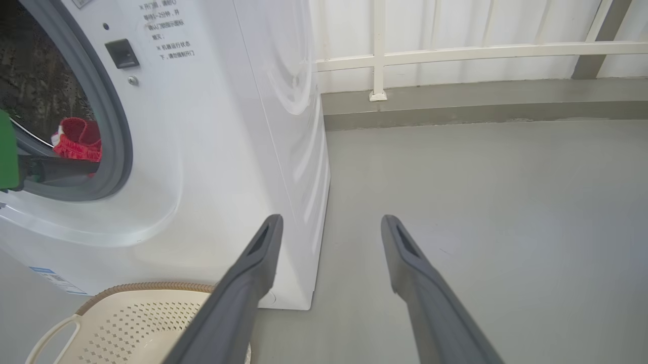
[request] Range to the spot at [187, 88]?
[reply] 7.6 inches.
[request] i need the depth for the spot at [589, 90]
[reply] 33.8 inches.
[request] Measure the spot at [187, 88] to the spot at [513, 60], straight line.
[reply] 45.8 inches.
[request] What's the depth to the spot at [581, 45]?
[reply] 31.2 inches.
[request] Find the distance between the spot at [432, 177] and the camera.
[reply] 27.9 inches.
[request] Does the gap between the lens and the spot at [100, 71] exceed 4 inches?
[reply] Yes.
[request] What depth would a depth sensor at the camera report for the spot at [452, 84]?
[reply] 39.2 inches.
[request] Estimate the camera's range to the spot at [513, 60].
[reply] 35.9 inches.
